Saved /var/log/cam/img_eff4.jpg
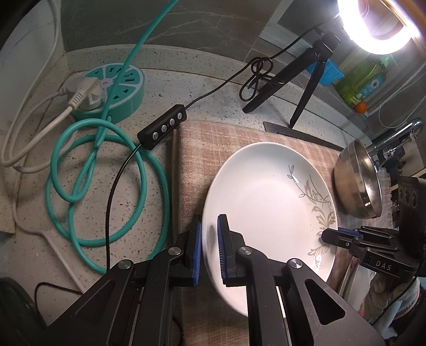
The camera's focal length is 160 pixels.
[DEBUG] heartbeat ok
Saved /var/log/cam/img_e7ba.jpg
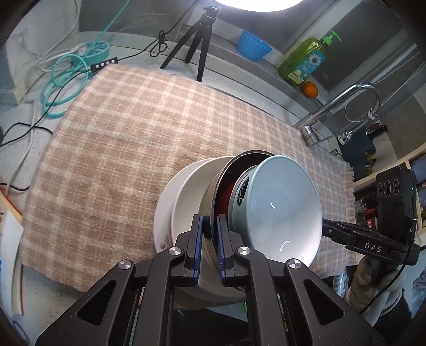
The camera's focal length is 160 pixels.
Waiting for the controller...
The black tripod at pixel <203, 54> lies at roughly 0.31m from the camera.
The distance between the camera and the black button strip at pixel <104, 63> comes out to 0.25m.
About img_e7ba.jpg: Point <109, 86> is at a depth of 0.23m.
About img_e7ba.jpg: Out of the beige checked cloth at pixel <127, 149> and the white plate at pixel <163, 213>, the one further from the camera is the beige checked cloth.
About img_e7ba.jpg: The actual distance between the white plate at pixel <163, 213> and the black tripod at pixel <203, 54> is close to 0.36m.
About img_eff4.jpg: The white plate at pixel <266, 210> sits 0.17m from the camera.
